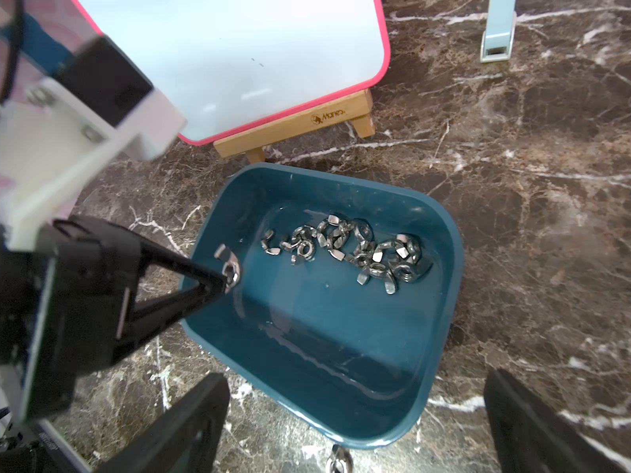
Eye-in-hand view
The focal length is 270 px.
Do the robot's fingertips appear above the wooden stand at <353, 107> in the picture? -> no
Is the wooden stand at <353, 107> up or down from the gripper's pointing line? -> up
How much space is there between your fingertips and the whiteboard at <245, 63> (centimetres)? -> 29.4
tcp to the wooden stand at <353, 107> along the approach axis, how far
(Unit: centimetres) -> 22.2
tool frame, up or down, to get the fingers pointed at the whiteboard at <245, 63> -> up
